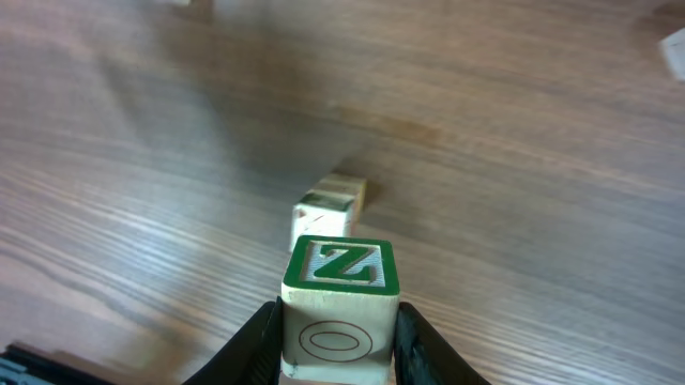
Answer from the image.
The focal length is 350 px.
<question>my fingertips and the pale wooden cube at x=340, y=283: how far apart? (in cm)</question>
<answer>1.2 cm</answer>
